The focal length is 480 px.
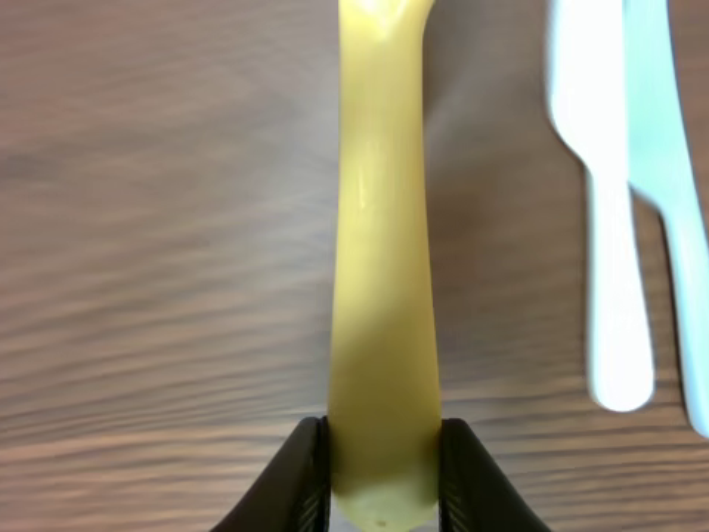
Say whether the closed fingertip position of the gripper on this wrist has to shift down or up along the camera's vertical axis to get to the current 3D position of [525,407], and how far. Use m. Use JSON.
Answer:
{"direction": "down", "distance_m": 0.023}

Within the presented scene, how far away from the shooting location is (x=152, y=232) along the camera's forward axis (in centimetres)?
18.9

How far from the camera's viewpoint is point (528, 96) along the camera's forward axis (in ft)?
0.539

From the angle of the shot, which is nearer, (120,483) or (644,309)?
(644,309)

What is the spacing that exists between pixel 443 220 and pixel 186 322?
110 millimetres

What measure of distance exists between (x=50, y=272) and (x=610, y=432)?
0.770 ft

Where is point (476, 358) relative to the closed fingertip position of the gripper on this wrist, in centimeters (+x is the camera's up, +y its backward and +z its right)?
(-0.2, -9.3, 4.3)

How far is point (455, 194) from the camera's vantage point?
0.174m

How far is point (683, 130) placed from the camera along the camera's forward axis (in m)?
0.160

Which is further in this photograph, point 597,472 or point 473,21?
point 597,472

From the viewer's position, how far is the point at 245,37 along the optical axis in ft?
0.558

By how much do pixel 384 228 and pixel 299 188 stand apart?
0.107 metres

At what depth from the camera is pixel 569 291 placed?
0.178 meters

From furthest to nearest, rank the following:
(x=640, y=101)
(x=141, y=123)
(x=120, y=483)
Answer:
(x=120, y=483)
(x=141, y=123)
(x=640, y=101)

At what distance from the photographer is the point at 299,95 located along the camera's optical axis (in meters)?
0.172

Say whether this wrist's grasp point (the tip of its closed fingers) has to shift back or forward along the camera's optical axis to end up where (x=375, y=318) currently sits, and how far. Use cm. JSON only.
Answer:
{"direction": "back", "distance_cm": 1.7}

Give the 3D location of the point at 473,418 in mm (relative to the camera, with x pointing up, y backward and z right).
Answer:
(-62, -193, 49)

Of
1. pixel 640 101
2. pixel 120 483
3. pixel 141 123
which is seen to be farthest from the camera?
pixel 120 483

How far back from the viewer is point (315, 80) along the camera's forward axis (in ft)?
0.560

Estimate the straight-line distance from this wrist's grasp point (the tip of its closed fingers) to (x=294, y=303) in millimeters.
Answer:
101

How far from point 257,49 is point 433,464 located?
150mm

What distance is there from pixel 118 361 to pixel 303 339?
0.257 feet

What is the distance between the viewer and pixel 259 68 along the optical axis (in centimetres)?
17.2

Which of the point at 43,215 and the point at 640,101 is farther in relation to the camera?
the point at 43,215

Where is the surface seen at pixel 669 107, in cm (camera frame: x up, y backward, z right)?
(5.5, -15.9, 11.0)

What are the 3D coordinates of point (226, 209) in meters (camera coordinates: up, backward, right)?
(0.022, -0.184, -0.048)

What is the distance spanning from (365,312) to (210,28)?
0.140 meters
